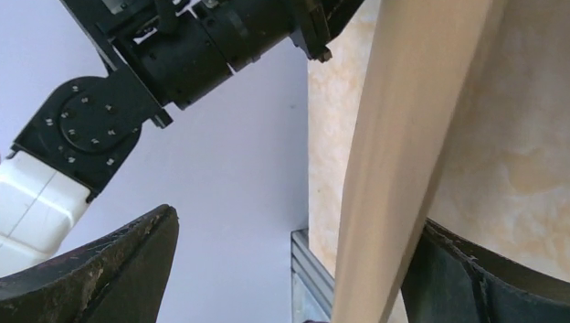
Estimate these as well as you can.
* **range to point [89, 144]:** 26.5 cm
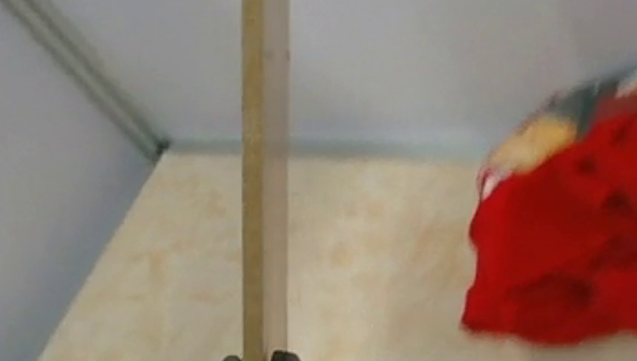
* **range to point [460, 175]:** 74.4 cm
